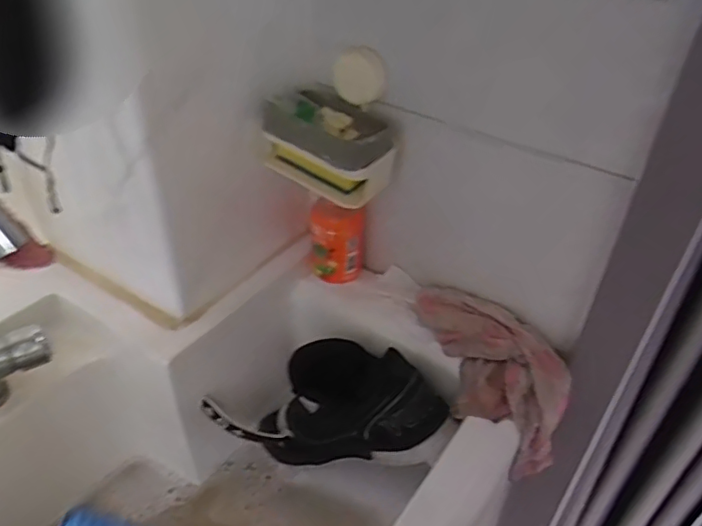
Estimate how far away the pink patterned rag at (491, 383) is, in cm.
64.7
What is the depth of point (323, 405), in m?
0.605
